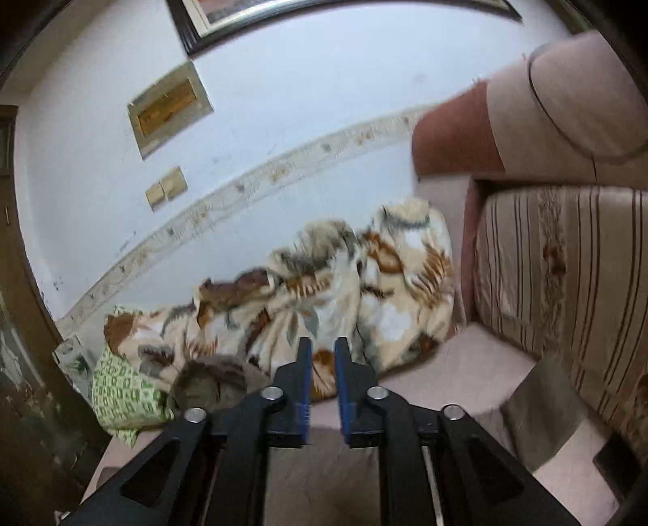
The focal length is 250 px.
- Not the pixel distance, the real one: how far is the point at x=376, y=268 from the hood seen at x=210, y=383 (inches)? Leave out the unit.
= 18.6
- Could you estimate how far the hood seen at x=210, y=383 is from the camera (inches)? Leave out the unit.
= 19.1
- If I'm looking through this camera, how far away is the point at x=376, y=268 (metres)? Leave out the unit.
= 0.581
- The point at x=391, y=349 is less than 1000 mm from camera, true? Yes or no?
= Yes.
